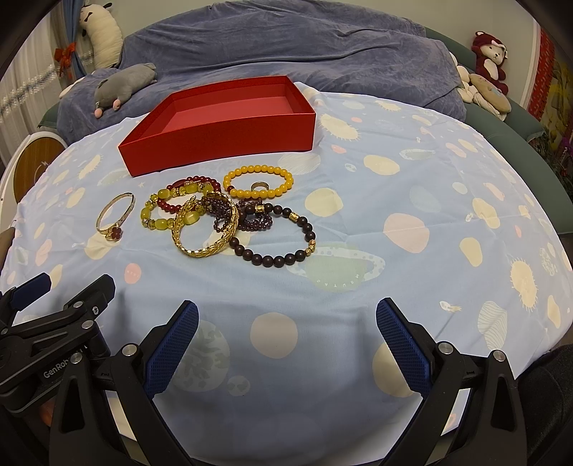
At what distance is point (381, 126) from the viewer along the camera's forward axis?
0.316 m

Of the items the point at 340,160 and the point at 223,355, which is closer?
the point at 223,355

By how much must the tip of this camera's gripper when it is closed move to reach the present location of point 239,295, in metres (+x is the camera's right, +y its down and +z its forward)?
(-0.034, 0.001, 0.017)

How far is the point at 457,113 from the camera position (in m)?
0.749

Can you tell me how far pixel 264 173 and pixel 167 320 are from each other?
169mm

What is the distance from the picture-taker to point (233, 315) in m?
0.137

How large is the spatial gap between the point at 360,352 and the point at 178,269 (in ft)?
0.473

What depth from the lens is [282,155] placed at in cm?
24.6

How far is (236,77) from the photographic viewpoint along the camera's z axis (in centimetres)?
73.4

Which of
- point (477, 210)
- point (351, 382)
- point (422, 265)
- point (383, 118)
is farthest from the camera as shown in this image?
point (383, 118)

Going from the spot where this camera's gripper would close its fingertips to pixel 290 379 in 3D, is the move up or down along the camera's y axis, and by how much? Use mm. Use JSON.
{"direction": "down", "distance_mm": 45}

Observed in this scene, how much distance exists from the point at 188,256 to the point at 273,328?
8.9 centimetres

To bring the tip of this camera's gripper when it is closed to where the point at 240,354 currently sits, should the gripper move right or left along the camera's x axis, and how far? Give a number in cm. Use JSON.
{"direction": "left", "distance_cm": 3.0}

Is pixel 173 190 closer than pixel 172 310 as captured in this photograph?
No

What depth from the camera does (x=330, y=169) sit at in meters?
0.228

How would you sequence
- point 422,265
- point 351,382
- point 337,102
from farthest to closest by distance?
point 337,102
point 422,265
point 351,382

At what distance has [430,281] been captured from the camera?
14.8 centimetres

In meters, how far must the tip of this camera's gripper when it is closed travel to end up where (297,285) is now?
0.023

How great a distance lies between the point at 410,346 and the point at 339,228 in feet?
0.399

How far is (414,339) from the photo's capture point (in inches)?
2.83

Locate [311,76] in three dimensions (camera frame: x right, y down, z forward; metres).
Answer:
(0.098, -0.682, 0.735)

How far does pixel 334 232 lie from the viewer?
0.179m

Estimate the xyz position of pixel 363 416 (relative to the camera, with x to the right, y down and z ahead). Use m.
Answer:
(0.045, 0.104, 0.096)

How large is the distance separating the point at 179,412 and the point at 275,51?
1.392 meters

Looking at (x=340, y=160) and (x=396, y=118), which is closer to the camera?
(x=340, y=160)

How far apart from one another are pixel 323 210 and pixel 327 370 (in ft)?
0.427

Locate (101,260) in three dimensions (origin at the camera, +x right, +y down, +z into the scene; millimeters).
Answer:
(-181, 18, 160)
